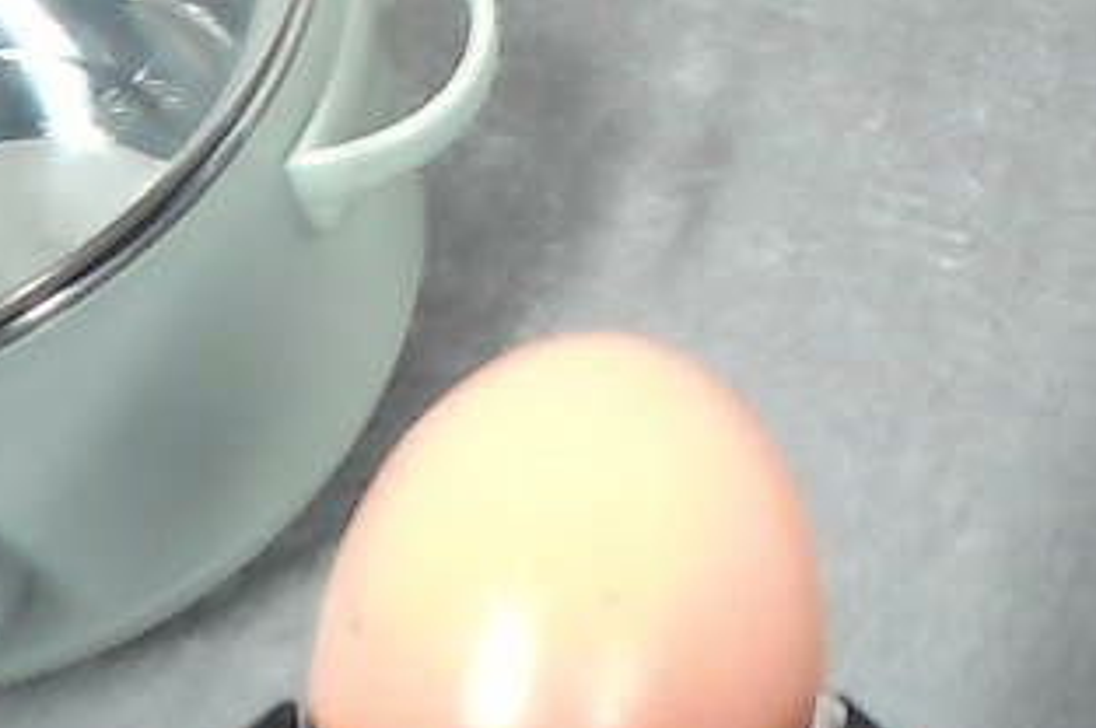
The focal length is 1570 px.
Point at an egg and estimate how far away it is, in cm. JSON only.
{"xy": [572, 628], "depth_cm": 11.4}
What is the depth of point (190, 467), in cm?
34.4
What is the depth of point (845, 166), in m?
0.464
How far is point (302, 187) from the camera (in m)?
0.328
